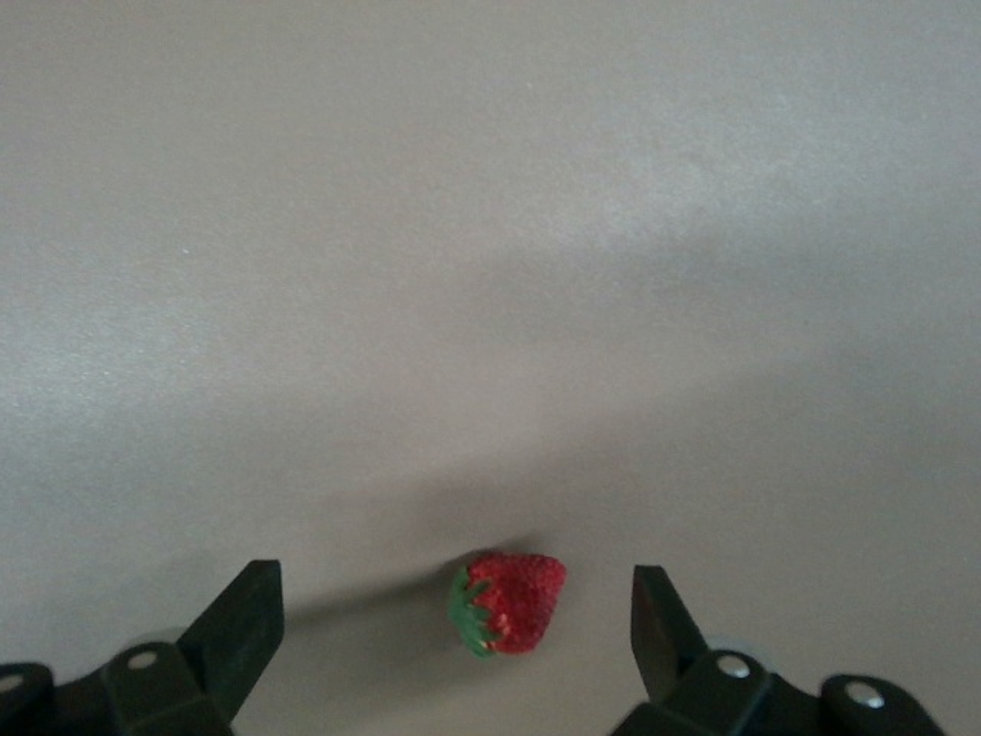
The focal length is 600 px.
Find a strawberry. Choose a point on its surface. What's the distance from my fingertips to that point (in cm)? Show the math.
Where the fingertips would meet: at (458, 599), depth ~ 16.4 cm
Strawberry: at (511, 603), depth ~ 17.8 cm
Ahead = object depth - fingertip depth = 17.8 - 16.4 = 1.4 cm
Right of the fingertips ~ 1.5 cm
Down from the fingertips ~ 0.6 cm
Straight-line distance = sqrt(ahead**2 + right**2 + down**2) = sqrt(1.4**2 + 1.5**2 + 0.6**2) = 2.1 cm
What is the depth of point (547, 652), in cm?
20.2
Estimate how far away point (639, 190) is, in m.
0.192
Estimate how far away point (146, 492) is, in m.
0.183
